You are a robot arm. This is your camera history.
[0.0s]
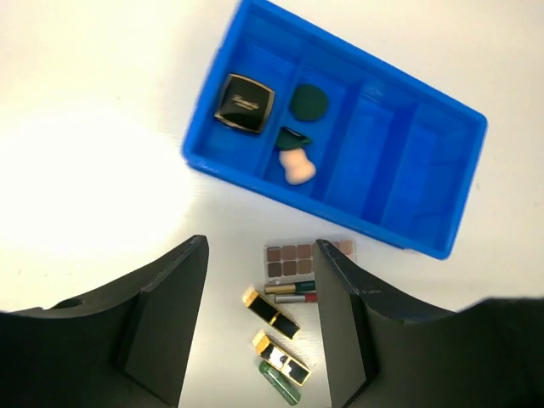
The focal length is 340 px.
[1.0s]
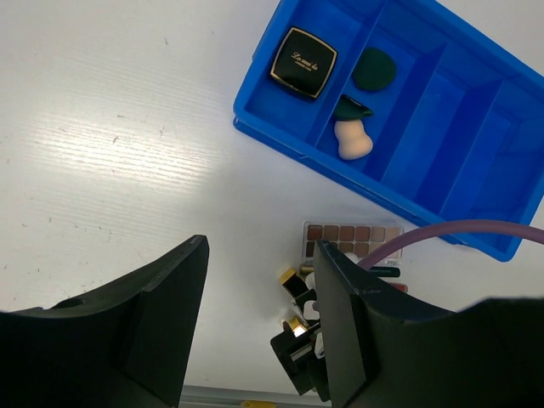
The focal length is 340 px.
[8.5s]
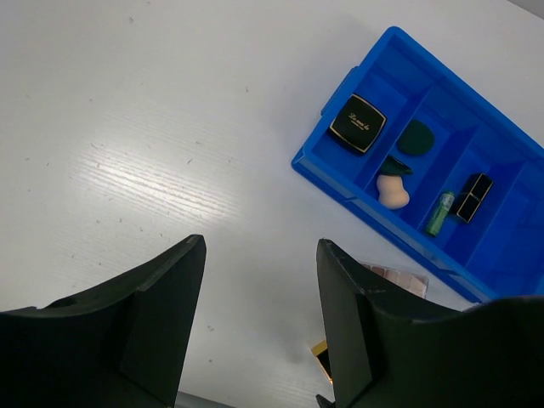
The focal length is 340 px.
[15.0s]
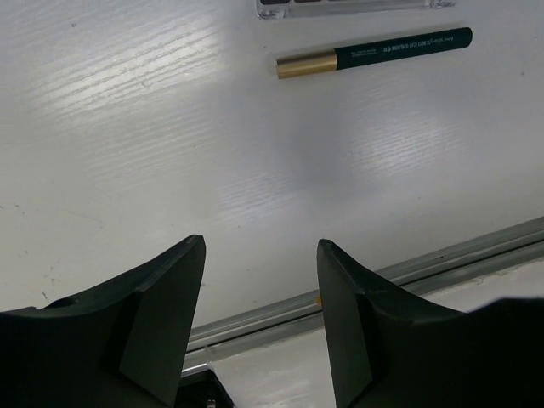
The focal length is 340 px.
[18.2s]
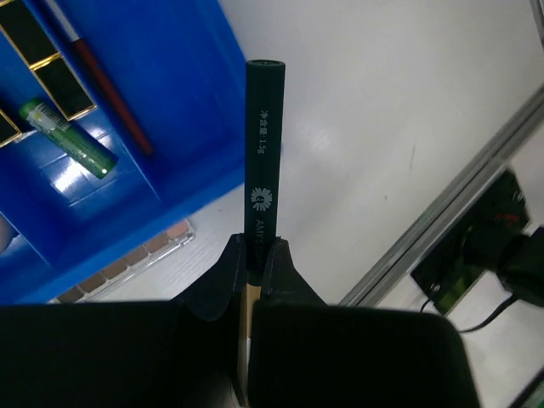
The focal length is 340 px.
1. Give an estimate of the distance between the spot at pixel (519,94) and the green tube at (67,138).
roughly 0.508 metres
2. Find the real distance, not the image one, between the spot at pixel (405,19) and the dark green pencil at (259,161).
Around 0.308 metres, point to point.
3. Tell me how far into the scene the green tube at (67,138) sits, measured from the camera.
Maybe 0.236 metres.
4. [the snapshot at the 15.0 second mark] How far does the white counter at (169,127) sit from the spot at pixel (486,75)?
My estimate is 0.233 metres.
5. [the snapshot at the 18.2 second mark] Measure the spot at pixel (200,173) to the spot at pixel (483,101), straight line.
Around 0.358 metres.
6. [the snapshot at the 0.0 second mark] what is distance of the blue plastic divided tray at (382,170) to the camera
The camera is 0.461 metres from the blue plastic divided tray at (382,170).
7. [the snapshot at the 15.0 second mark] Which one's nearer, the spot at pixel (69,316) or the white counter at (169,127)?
Looks like the spot at pixel (69,316).
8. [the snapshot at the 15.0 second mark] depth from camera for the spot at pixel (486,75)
It's about 0.241 metres away.
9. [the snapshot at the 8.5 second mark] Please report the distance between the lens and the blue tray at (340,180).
0.364 metres.
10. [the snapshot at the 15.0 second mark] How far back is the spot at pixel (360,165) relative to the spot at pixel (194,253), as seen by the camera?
Something like 0.129 metres.
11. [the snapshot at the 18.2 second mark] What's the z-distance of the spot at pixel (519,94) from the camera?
0.422 metres or so.
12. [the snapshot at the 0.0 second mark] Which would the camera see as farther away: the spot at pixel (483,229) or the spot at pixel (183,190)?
The spot at pixel (483,229), it's more distant.
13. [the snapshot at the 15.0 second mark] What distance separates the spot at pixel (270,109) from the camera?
I'd say 0.237 metres.
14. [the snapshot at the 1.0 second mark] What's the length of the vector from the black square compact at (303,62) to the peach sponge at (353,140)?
0.102 metres or so.
